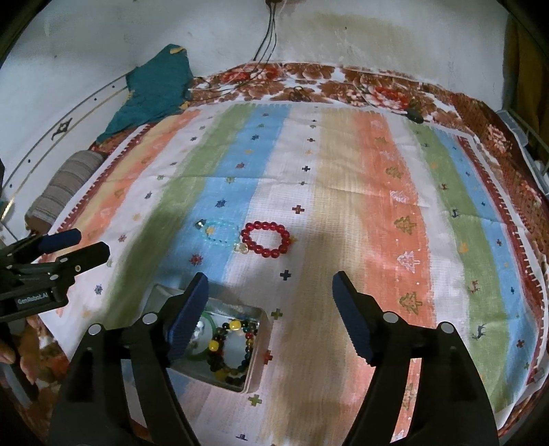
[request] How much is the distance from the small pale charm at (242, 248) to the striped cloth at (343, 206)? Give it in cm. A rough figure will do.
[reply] Approx. 18 centimeters.
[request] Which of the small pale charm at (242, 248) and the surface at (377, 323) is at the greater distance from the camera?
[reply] The small pale charm at (242, 248).
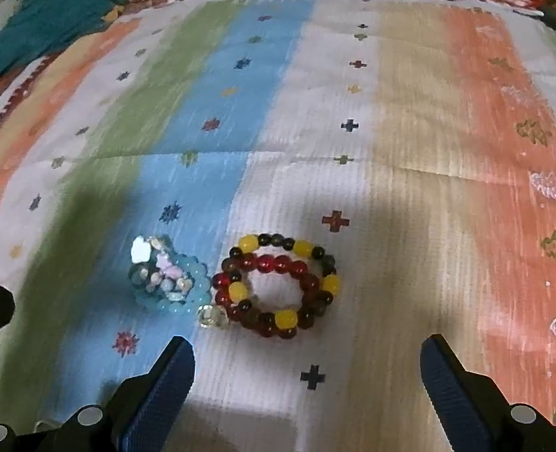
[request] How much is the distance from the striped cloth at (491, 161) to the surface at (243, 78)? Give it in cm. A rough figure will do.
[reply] Approx. 29 centimeters.
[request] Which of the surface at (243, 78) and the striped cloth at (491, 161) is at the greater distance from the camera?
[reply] The surface at (243, 78).
